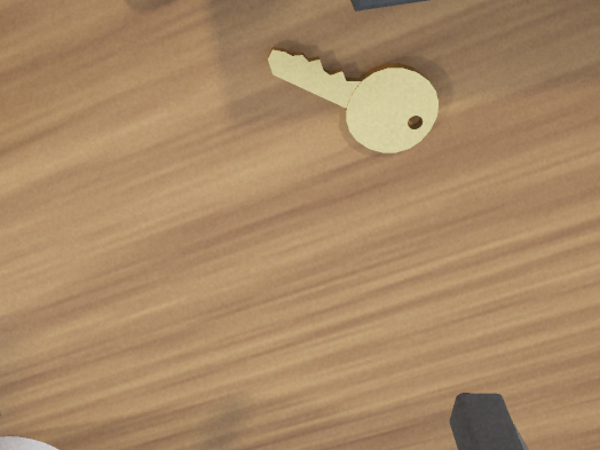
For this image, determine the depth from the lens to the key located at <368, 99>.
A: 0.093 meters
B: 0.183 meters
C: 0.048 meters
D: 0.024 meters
B
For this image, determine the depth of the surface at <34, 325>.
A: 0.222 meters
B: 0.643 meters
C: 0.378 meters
A
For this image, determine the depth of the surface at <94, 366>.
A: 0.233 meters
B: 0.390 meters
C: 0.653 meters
A
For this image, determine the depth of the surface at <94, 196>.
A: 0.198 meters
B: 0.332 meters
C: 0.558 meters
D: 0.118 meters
A
